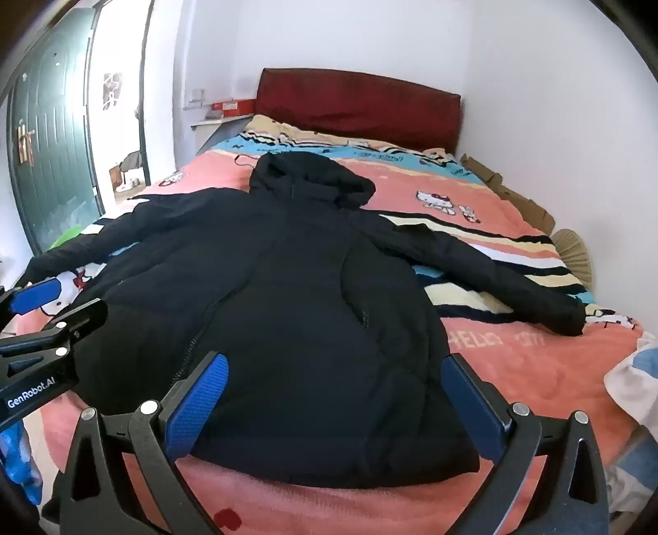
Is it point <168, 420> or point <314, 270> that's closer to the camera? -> Point <168, 420>.
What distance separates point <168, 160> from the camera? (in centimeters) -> 117.4 cm.
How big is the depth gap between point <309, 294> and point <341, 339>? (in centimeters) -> 5.9 cm.
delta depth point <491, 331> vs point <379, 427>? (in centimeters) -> 14.8 cm.
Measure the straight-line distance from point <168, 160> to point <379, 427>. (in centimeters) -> 168.5 cm.
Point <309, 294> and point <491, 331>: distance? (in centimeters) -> 26.3 cm.
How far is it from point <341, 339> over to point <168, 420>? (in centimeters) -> 18.9 cm.
